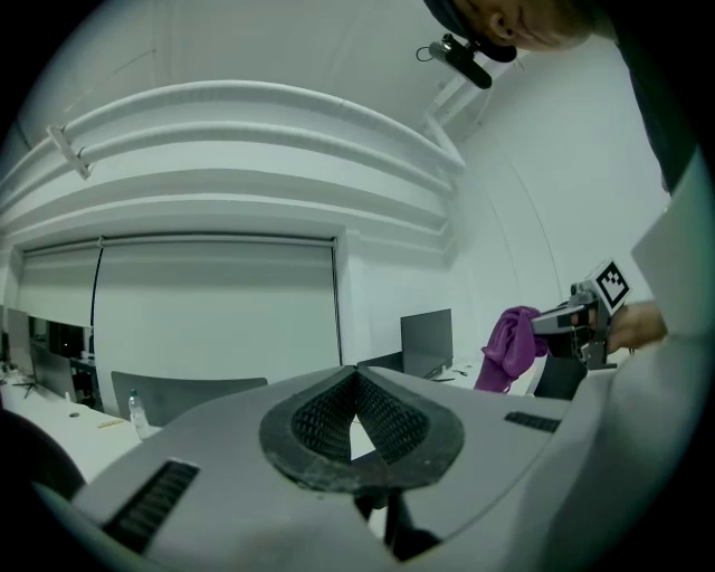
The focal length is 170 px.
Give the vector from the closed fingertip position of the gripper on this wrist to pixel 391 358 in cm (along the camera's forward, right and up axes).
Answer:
(78.5, 19.0, -36.3)

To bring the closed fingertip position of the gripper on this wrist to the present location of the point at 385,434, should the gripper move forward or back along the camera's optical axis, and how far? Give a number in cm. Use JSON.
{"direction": "back", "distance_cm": 4.7}

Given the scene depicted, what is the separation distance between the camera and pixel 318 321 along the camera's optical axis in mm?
1036

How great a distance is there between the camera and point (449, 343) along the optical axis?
41.88 inches

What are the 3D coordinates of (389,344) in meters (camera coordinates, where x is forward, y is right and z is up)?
(1.011, 0.206, -0.378)

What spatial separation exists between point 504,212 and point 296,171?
5.120 ft

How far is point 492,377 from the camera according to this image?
22.0 centimetres

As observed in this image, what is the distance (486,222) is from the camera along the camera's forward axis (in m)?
1.180

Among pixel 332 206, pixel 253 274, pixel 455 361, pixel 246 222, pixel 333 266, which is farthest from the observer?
pixel 455 361

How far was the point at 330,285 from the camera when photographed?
1119 mm

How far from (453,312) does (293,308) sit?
1.312 m

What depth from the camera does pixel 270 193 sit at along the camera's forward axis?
87.3 cm

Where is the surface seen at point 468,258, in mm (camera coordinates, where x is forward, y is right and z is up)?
(1317, 989, 228)

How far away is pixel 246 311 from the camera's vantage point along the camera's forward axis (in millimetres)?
863

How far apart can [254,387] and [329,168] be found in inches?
49.43

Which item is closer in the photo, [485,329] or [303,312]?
[303,312]

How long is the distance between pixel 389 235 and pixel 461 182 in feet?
3.314

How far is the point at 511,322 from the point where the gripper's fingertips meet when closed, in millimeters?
273

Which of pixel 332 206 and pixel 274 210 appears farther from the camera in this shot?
pixel 332 206

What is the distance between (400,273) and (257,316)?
96.9 centimetres

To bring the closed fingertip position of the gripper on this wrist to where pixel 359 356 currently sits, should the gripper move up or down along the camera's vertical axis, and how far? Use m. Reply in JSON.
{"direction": "down", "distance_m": 0.341}

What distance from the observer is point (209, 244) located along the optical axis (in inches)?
32.57

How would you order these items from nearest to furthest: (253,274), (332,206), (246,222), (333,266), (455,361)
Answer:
(246,222) → (253,274) → (332,206) → (333,266) → (455,361)

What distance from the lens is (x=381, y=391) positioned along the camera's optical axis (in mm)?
71

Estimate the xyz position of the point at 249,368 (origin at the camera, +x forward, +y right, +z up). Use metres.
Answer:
(0.801, -0.602, -0.474)

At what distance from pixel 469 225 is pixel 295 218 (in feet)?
4.704

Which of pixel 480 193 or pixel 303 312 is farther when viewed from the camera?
pixel 480 193
